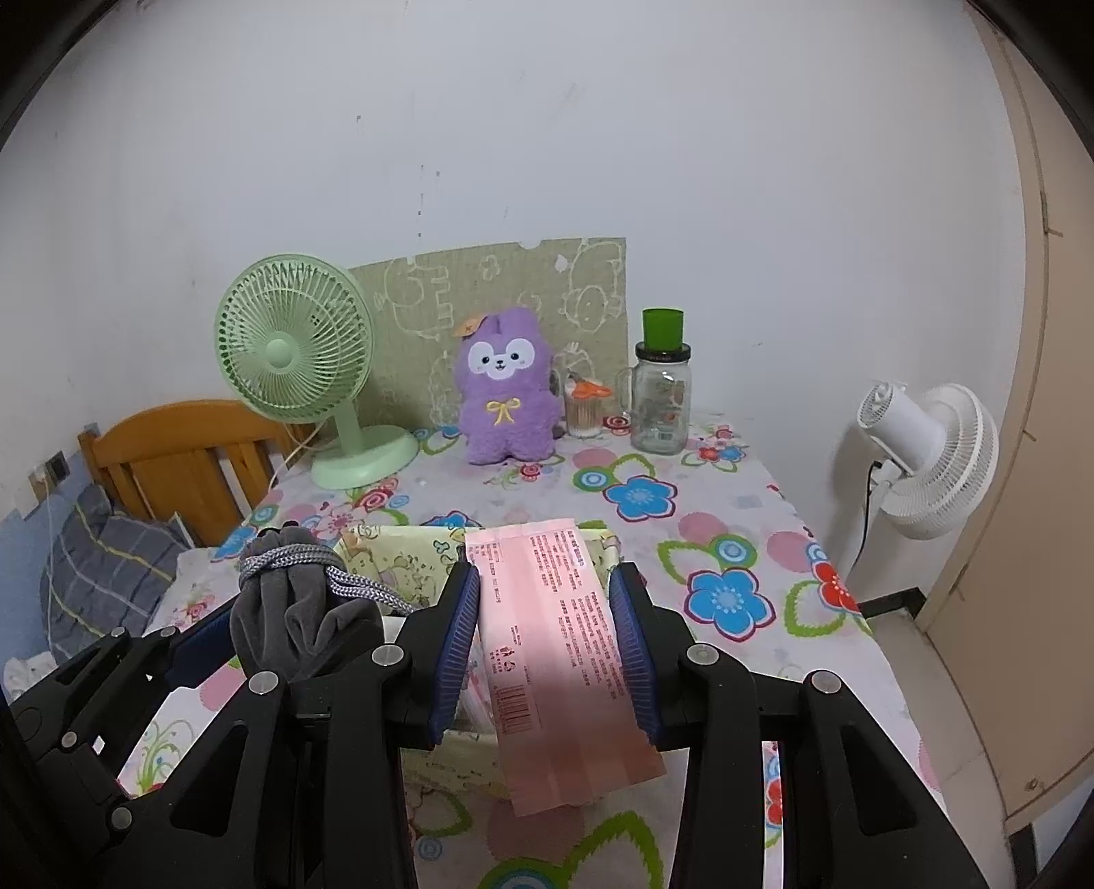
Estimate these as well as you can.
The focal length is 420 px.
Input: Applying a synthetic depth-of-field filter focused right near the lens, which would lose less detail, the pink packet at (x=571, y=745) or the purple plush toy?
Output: the pink packet
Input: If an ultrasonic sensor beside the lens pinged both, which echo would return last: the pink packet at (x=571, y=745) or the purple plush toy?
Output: the purple plush toy
